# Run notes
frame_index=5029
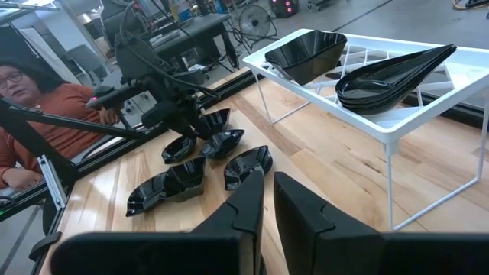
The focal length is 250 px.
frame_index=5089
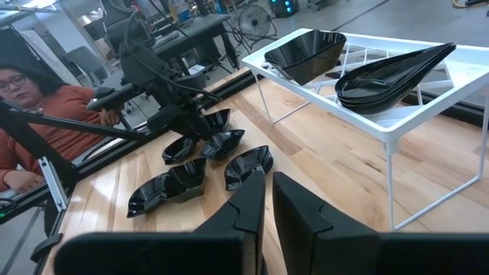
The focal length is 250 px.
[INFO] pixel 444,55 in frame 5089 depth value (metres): 0.215
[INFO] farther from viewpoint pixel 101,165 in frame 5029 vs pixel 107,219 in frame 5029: pixel 101,165 in frame 5029
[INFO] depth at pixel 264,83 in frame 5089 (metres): 0.700
